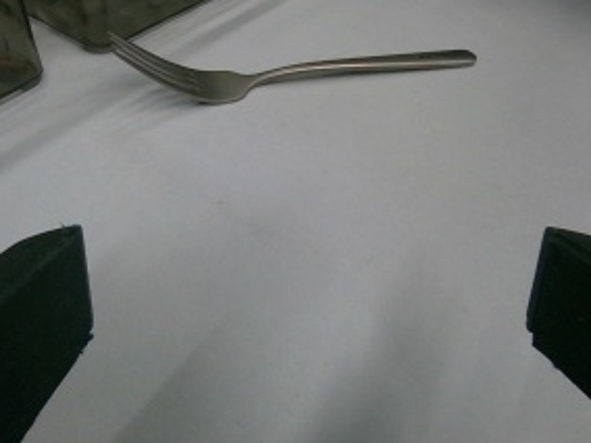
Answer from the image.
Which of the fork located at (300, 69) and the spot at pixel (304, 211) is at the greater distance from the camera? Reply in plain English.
Depth comparison of the fork located at (300, 69) and the spot at pixel (304, 211): the farther is the fork located at (300, 69).
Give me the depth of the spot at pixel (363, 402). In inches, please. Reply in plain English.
The z-distance from the camera to the spot at pixel (363, 402) is 5.0 inches.
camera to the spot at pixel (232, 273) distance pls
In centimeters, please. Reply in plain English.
The depth of the spot at pixel (232, 273) is 14.6 centimeters.
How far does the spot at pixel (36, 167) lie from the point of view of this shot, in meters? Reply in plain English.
The camera sees the spot at pixel (36, 167) at a depth of 0.159 meters.
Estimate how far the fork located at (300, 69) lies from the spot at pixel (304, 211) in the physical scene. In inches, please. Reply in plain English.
The distance separating the spot at pixel (304, 211) and the fork located at (300, 69) is roughly 3.4 inches.
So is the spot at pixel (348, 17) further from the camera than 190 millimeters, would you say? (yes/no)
yes
